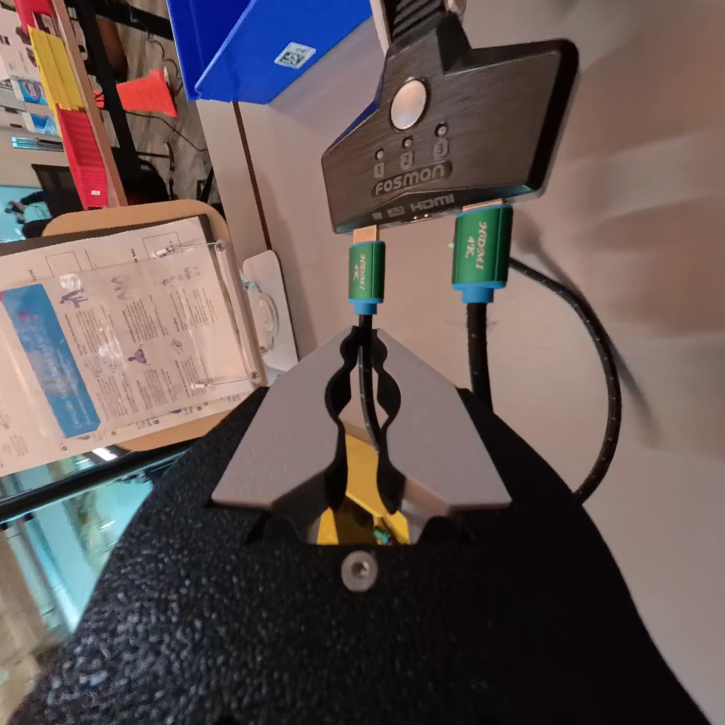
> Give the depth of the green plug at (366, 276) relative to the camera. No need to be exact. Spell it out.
six inches
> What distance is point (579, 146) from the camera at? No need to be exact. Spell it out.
eight inches
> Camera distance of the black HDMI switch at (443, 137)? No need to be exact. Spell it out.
four inches
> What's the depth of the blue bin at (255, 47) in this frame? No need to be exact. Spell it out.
twelve inches
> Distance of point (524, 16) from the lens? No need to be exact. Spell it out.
eight inches
